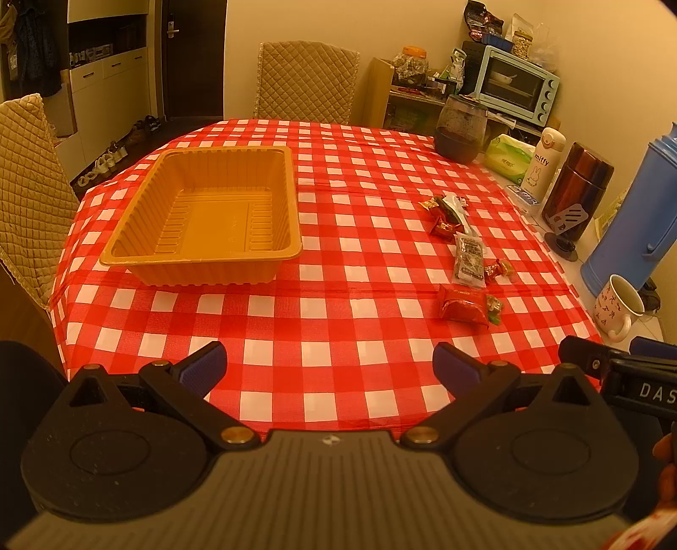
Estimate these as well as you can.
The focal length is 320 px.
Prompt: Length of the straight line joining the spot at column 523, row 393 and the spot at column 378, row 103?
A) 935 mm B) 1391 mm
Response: B

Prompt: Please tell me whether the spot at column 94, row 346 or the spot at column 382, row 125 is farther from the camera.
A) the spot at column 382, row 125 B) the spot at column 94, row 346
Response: A

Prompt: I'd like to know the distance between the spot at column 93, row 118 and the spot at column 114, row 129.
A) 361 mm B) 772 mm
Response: A

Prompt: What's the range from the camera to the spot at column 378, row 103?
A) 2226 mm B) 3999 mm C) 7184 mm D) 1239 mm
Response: D

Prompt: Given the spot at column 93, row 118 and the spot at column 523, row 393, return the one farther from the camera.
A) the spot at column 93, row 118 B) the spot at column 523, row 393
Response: A

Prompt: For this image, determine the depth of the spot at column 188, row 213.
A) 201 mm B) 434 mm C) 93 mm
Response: B

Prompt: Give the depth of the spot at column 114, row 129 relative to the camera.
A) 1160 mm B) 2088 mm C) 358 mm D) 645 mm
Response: B

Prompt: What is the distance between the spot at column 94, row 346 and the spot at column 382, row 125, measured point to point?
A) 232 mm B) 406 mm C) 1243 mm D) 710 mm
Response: C

